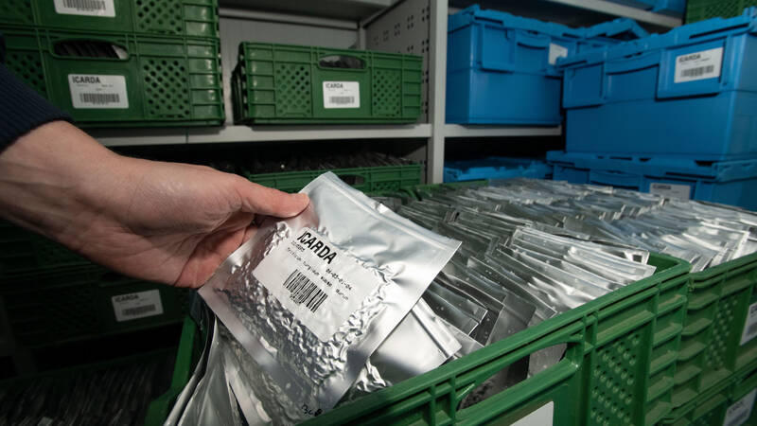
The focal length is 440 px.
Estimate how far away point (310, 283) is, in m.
0.29
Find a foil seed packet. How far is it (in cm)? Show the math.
Location: (323, 293)
Endpoints: (255, 384), (395, 214)
Apparent size = sqrt((395 - 255)**2 + (384 - 214)**2) = 220 px
True size ~ 14.6 cm
Distance from the camera = focal length * true size / apparent size = 440 * 14.6 / 220 = 29.2 cm
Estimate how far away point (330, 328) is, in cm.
27.3
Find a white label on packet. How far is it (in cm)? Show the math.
Location: (315, 281)
Endpoints: (269, 254), (359, 307)
Apparent size = sqrt((359 - 269)**2 + (307 - 254)**2) = 104 px
True size ~ 7.0 cm
Distance from the camera = focal length * true size / apparent size = 440 * 7.0 / 104 = 29.6 cm
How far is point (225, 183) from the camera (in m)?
0.33
